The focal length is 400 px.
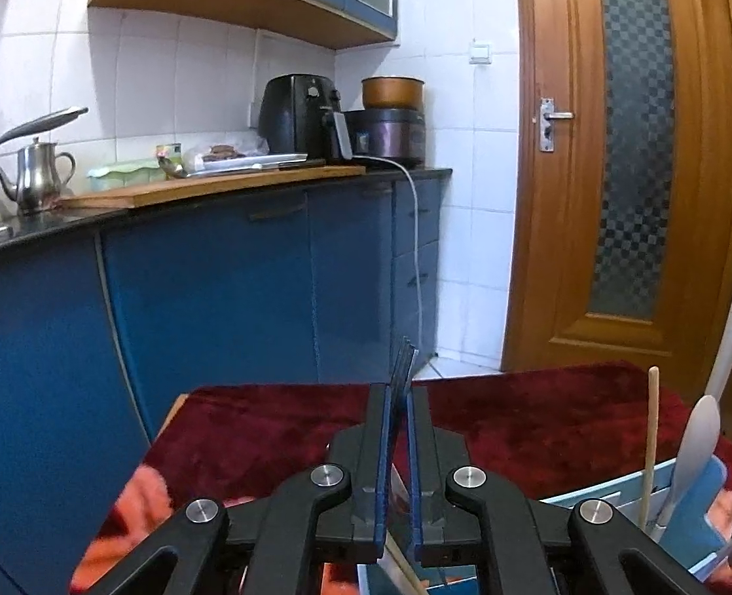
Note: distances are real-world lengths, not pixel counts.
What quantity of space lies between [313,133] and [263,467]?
3.174 feet

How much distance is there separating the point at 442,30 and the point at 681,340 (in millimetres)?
1454

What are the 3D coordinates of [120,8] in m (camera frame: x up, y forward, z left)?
(0.759, 0.725, 0.685)

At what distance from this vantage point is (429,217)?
1410 mm

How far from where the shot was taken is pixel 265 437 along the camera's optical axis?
1.145ft

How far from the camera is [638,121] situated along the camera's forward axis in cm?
99.6

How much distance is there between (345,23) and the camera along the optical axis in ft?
3.803

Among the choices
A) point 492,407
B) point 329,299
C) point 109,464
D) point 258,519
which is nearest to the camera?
point 258,519

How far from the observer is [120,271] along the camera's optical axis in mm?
510

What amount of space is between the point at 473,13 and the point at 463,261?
0.972 metres

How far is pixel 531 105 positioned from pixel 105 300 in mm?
1291

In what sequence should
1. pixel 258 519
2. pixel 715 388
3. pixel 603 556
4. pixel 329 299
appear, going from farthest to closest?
1. pixel 715 388
2. pixel 329 299
3. pixel 258 519
4. pixel 603 556

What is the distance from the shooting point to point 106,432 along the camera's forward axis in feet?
1.680

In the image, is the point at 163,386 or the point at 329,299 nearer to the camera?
the point at 163,386

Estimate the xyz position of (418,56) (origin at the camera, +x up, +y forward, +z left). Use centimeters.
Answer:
(92.8, 135.1, -18.5)

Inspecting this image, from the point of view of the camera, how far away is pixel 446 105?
1.366 m

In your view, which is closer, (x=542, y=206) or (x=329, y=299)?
(x=329, y=299)

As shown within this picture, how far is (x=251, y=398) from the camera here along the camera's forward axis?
0.405m

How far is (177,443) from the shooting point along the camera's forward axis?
1.081ft

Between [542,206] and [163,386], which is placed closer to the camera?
[163,386]

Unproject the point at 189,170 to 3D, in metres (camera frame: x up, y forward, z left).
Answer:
(0.315, 0.916, 0.449)

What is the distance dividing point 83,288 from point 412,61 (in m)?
1.396

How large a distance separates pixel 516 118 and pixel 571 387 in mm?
1153
